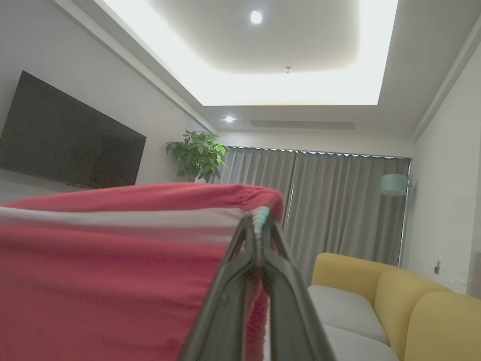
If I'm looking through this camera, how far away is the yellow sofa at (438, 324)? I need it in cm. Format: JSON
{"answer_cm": 86.5}
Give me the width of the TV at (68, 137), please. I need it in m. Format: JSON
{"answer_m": 0.722}
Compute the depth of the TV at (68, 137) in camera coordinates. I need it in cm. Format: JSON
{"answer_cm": 207.1}
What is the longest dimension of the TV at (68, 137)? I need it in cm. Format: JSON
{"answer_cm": 118.0}
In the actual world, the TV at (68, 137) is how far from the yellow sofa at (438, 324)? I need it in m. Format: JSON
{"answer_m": 2.719}
